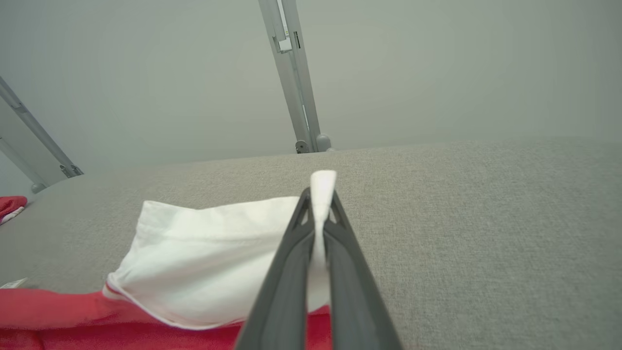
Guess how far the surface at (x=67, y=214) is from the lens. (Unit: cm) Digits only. 34.3
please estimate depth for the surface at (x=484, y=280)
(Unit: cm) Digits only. 16.5
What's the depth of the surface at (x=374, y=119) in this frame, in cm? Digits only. 57.6
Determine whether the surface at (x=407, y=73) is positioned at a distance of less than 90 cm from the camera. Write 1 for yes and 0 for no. 1
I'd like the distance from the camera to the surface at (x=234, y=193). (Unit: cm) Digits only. 30.1
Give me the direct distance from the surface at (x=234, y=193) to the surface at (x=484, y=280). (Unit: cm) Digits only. 26.2
